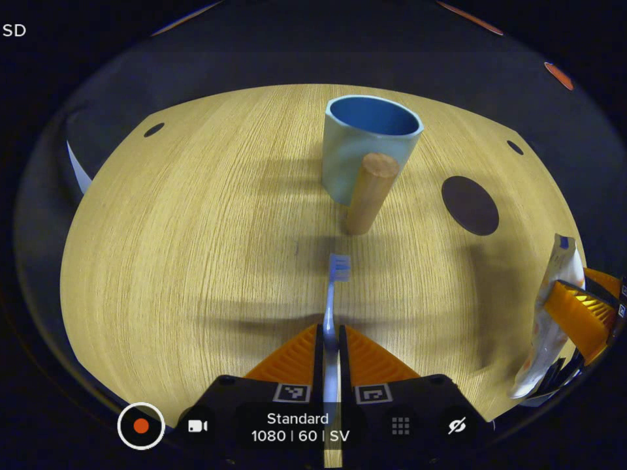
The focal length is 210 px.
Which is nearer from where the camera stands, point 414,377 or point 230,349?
point 414,377

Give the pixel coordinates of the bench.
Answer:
(173,248)

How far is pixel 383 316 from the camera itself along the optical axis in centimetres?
15.1

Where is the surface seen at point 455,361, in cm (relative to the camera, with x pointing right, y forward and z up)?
(12.9, 12.5, -13.4)

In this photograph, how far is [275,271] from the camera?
0.17 metres

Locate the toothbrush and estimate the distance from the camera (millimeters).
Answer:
(330,329), 127 millimeters

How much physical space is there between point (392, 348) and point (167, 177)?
333 mm

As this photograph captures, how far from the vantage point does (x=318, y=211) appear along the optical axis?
192 mm

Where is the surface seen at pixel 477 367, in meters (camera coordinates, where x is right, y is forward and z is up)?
(0.160, 0.116, -0.152)

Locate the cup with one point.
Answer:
(369,147)

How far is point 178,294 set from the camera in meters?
0.16

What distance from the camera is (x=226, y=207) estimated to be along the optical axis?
0.20 metres

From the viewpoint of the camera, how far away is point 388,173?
4.37 inches

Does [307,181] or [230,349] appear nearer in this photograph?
[230,349]

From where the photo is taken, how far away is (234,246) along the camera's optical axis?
0.18 meters

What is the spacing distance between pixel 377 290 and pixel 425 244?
7.0cm

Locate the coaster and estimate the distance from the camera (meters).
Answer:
(469, 205), 0.196 meters

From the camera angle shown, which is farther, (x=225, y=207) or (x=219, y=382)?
(x=225, y=207)

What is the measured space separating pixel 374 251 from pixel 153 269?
22.6 centimetres

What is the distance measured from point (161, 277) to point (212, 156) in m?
0.17

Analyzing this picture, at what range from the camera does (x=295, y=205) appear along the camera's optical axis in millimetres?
196
